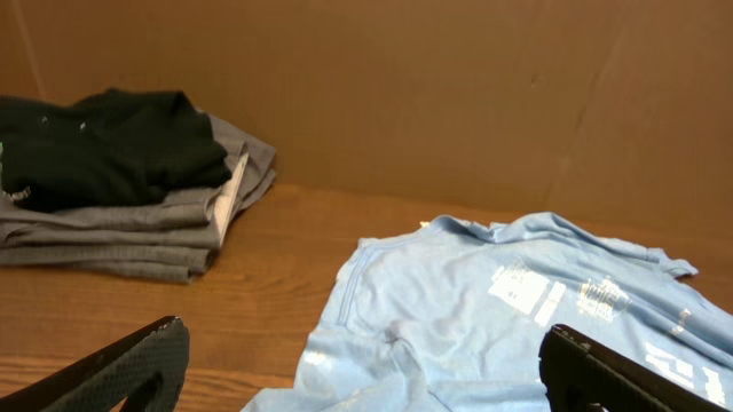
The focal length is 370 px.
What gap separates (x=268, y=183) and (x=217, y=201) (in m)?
0.141

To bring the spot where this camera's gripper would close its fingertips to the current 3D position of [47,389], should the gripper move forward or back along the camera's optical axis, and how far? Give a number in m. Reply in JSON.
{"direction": "back", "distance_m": 0.037}

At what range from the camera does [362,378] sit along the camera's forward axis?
30.3 centimetres

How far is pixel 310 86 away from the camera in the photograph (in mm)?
546

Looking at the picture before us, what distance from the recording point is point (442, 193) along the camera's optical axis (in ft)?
2.101

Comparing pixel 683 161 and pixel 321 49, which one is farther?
pixel 683 161

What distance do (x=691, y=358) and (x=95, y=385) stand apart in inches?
20.24

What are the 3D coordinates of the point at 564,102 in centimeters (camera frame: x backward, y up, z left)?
(-57.7, 16.4, -30.6)

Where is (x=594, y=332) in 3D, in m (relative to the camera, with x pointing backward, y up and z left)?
(-0.397, -0.135, -0.244)

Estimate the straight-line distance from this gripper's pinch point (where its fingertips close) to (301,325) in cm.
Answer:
26.7

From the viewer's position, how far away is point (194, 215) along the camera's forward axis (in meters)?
0.374

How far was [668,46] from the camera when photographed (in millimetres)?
545

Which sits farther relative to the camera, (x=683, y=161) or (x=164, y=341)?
(x=683, y=161)

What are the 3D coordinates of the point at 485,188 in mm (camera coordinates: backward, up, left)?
(-640, 33, -202)

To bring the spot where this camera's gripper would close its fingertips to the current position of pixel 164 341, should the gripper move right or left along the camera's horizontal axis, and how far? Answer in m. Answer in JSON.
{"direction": "left", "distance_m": 0.046}

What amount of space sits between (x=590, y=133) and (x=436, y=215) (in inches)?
11.27

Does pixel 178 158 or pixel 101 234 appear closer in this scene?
pixel 101 234

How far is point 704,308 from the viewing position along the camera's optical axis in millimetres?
449

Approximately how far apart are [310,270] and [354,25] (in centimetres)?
33.7

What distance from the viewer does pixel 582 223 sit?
2.154 ft

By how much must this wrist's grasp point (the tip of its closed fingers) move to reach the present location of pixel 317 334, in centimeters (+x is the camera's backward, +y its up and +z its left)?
(-23.9, -8.1, 4.4)

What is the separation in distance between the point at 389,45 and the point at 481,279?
343 mm

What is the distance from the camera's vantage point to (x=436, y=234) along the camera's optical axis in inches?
20.89

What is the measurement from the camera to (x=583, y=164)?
62.8 centimetres

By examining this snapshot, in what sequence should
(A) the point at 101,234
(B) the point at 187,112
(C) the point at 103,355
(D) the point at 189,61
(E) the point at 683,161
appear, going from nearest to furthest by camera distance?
1. (C) the point at 103,355
2. (A) the point at 101,234
3. (B) the point at 187,112
4. (D) the point at 189,61
5. (E) the point at 683,161

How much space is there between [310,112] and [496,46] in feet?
0.942

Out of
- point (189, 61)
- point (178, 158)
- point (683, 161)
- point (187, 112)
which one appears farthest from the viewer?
point (683, 161)
